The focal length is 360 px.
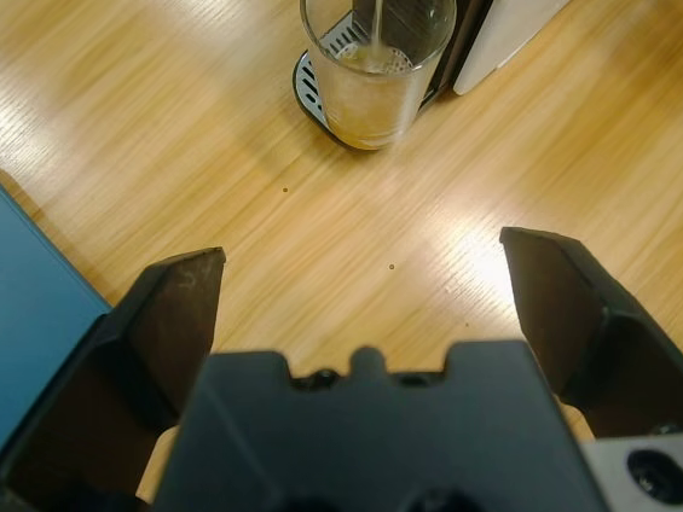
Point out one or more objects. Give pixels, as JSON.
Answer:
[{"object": "glass tumbler", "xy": [378, 53]}]

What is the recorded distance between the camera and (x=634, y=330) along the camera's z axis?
68 mm

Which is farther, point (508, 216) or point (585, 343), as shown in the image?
point (508, 216)

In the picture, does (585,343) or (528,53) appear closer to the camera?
(585,343)

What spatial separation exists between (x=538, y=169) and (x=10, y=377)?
0.42 meters

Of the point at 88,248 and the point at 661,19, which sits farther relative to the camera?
the point at 661,19

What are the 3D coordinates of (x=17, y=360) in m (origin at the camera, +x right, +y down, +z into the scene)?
(-0.229, 0.074, 0.255)

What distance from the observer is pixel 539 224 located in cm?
27.0

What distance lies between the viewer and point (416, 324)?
0.26m

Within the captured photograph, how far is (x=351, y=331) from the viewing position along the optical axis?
260mm

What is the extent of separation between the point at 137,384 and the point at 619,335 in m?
0.10

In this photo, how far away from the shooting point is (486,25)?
20.9 centimetres

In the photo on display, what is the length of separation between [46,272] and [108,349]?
0.832 feet

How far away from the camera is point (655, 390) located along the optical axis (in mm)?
62

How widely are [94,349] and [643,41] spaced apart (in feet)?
1.39

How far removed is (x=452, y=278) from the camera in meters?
0.27

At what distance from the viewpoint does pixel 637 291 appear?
262mm

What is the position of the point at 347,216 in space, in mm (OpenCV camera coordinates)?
(5, -29, 271)
